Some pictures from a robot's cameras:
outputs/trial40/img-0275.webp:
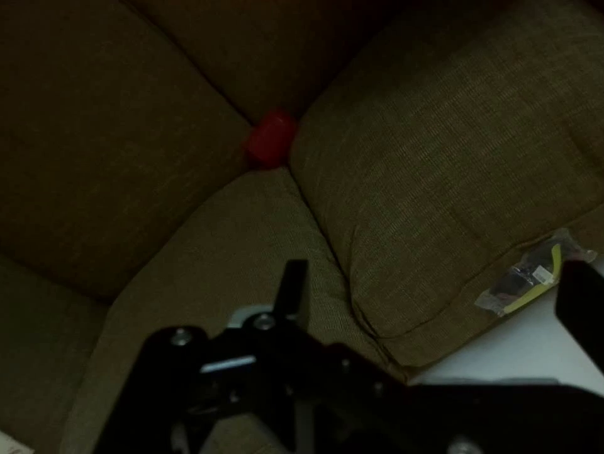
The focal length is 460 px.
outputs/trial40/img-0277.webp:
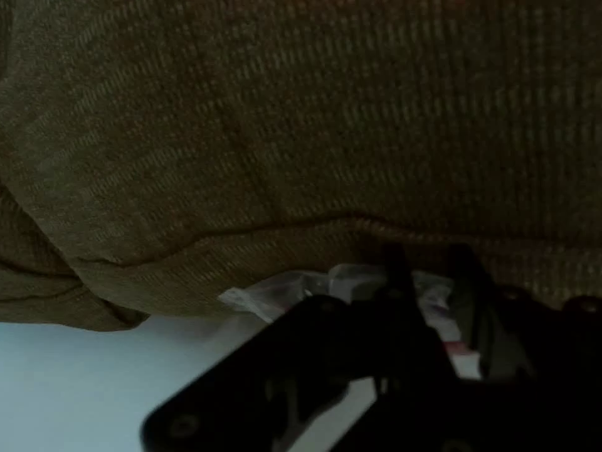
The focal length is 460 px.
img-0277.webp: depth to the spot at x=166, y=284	274 millimeters.
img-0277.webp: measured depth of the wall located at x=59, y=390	515 millimeters.
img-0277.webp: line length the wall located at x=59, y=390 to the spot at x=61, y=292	206 millimeters.
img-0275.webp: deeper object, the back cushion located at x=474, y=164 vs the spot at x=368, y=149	The spot at x=368, y=149.
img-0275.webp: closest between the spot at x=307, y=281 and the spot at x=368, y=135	The spot at x=307, y=281.
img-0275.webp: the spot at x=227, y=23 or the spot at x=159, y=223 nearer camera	The spot at x=227, y=23.
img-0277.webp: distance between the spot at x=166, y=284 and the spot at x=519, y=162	206 millimeters.
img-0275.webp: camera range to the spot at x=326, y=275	728 millimeters.
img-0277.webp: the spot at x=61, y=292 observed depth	369 millimeters.
